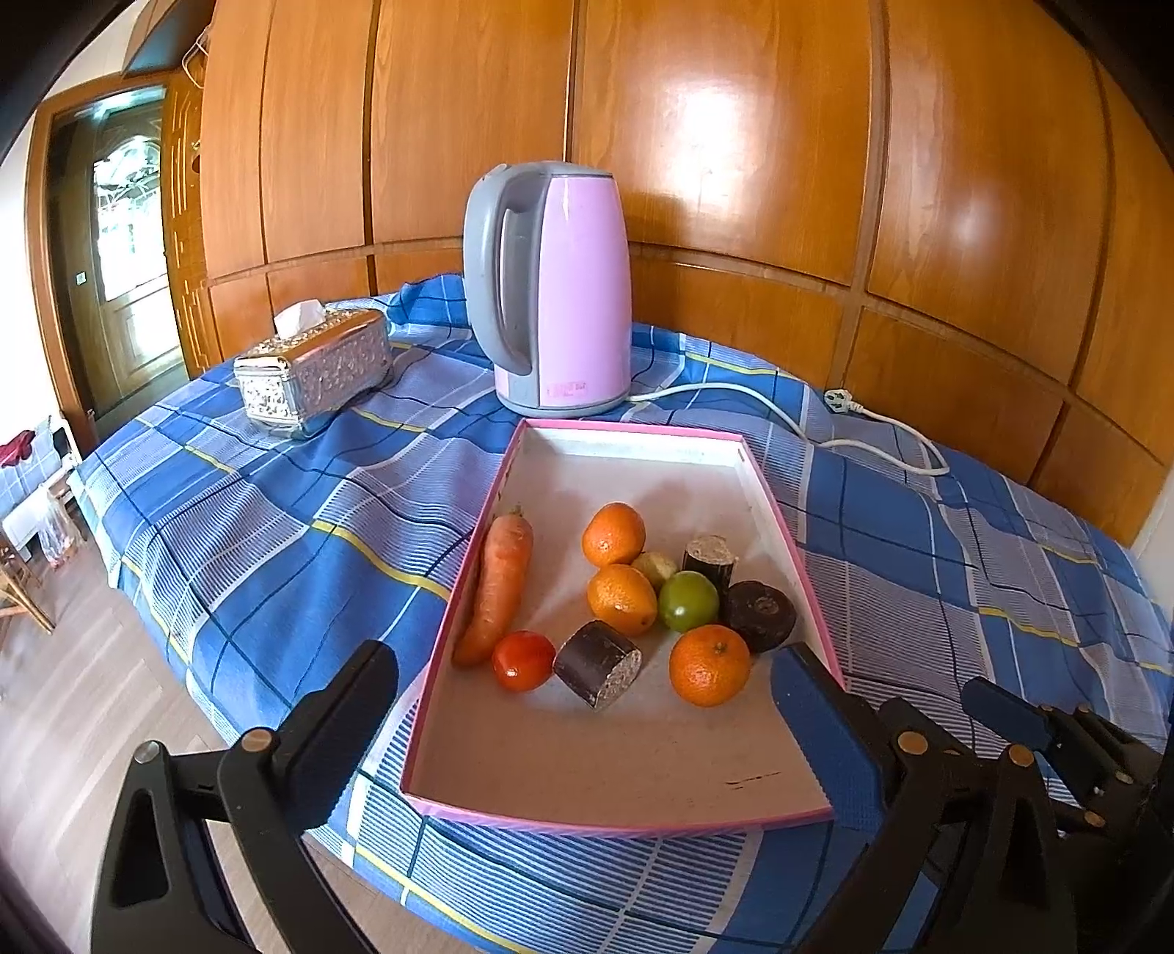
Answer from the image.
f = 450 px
1. For a two-finger grasp, how wide is the carrot?
0.023 meters
2. What depth would a depth sensor at the camera report for the pink tray?
0.174 meters
